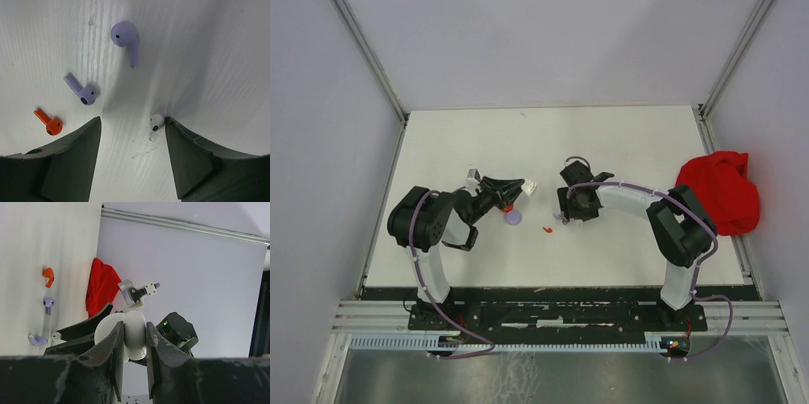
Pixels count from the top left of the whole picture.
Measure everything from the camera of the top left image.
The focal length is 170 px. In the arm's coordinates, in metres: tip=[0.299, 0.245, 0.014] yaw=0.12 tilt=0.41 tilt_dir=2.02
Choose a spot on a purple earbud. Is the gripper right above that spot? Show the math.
Purple earbud: pixel (125, 40)
Where the gripper would land: (133, 117)
Gap right in the image ≈ -0.003 m
Gap up in the image ≈ 0.071 m
Image right, in the arm's axes = (cos(yaw), sin(yaw)) = (cos(0.12), sin(0.12)) = (0.993, 0.120)
Image up, in the arm's axes = (-sin(yaw), cos(yaw)) = (-0.120, 0.993)
Move = gap right * image right + gap up * image up = -0.003 * (0.993, 0.120) + 0.071 * (-0.120, 0.993) = (-0.011, 0.070) m
Goal = tip + move = (0.299, 0.245) + (-0.011, 0.070) = (0.288, 0.315) m
Length of the move = sqrt((-0.011)^2 + 0.070^2) = 0.071 m
Lined up (within 0.02 m)? 0.071 >= 0.02, so no
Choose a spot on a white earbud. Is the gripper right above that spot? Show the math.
White earbud: pixel (155, 126)
Where the gripper would land: (133, 117)
Gap right in the image ≈ 0.022 m
Gap up in the image ≈ -0.005 m
Image right, in the arm's axes = (cos(yaw), sin(yaw)) = (cos(0.12), sin(0.12)) = (0.993, 0.120)
Image up, in the arm's axes = (-sin(yaw), cos(yaw)) = (-0.120, 0.993)
Move = gap right * image right + gap up * image up = 0.022 * (0.993, 0.120) + (-0.005) * (-0.120, 0.993) = (0.022, -0.002) m
Goal = tip + move = (0.299, 0.245) + (0.022, -0.002) = (0.321, 0.243) m
Length of the move = sqrt(0.022^2 + (-0.002)^2) = 0.022 m
Lined up (within 0.02 m)? 0.022 >= 0.02, so no
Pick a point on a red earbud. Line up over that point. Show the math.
Red earbud: pixel (49, 123)
Where the gripper would land: (133, 117)
Gap right in the image ≈ -0.083 m
Gap up in the image ≈ -0.009 m
Image right, in the arm's axes = (cos(yaw), sin(yaw)) = (cos(0.12), sin(0.12)) = (0.993, 0.120)
Image up, in the arm's axes = (-sin(yaw), cos(yaw)) = (-0.120, 0.993)
Move = gap right * image right + gap up * image up = -0.083 * (0.993, 0.120) + (-0.009) * (-0.120, 0.993) = (-0.081, -0.019) m
Goal = tip + move = (0.299, 0.245) + (-0.081, -0.019) = (0.218, 0.226) m
Length of the move = sqrt((-0.081)^2 + (-0.019)^2) = 0.083 m
Lined up before moving (within 0.02 m)? 0.083 >= 0.02, so no
